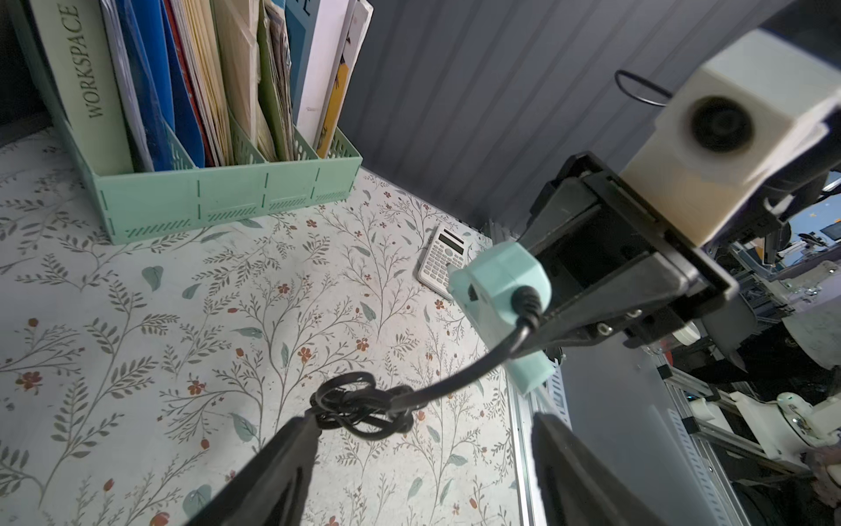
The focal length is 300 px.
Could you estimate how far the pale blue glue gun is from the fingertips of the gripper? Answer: approx 6.2 cm
